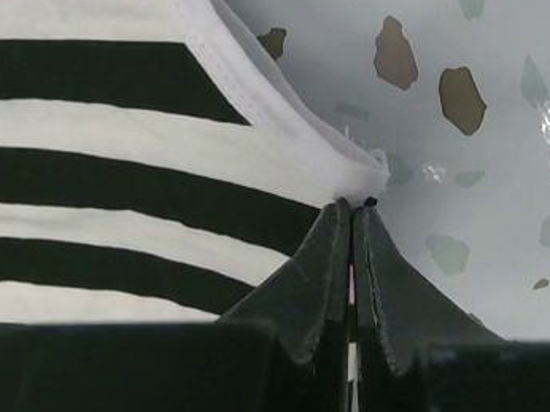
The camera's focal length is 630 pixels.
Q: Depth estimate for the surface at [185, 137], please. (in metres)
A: 0.195
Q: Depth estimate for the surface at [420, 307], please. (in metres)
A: 0.085
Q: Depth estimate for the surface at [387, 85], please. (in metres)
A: 0.177
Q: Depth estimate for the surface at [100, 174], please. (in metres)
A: 0.213
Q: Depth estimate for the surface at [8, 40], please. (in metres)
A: 0.203
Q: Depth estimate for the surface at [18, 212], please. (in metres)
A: 0.230
